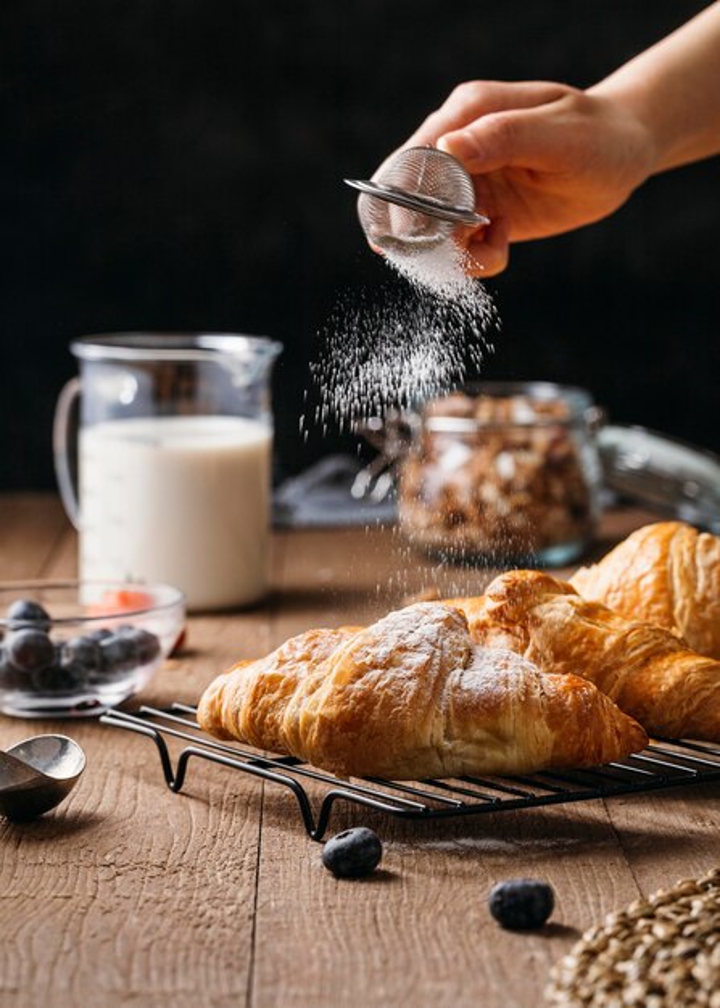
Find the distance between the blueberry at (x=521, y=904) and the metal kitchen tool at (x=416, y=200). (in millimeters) about 244 millimeters
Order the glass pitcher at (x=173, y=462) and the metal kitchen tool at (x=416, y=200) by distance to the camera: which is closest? the metal kitchen tool
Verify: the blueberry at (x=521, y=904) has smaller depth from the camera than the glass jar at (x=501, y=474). yes
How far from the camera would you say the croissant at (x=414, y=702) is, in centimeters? about 70.6 centimeters
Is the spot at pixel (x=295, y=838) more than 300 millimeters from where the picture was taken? yes
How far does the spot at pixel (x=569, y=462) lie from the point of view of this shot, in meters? about 1.126 meters
